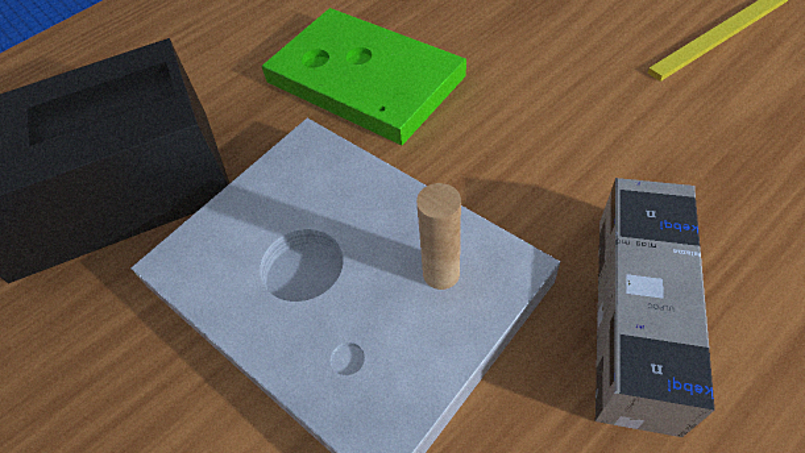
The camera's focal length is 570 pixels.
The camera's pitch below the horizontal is 54°.
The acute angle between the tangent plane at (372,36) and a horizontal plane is 0°.
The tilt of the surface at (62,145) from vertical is 90°.
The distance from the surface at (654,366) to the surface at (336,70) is 24.8 cm.
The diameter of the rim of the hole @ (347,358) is 1.5 cm.
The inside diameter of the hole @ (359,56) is 1.7 cm.
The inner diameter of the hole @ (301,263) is 4.0 cm.
